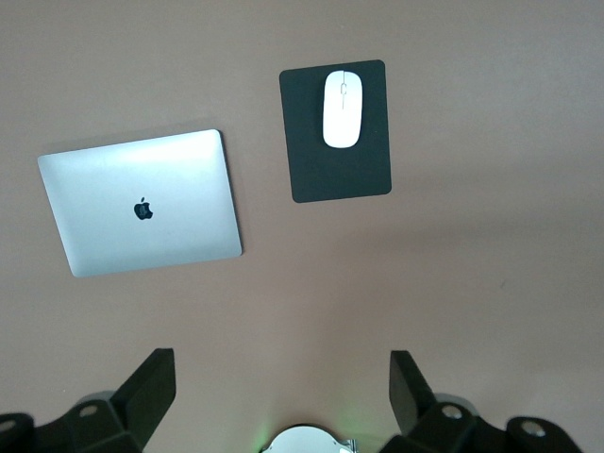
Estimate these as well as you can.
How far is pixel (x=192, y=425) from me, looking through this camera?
716mm.
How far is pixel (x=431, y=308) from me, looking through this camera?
656mm.
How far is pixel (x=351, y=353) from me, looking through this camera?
678mm.
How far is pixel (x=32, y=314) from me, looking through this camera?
660mm.
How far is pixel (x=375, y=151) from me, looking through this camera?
591mm.
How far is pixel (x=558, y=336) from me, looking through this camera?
669mm.
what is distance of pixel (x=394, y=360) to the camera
138mm.
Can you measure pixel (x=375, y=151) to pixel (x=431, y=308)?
298mm.
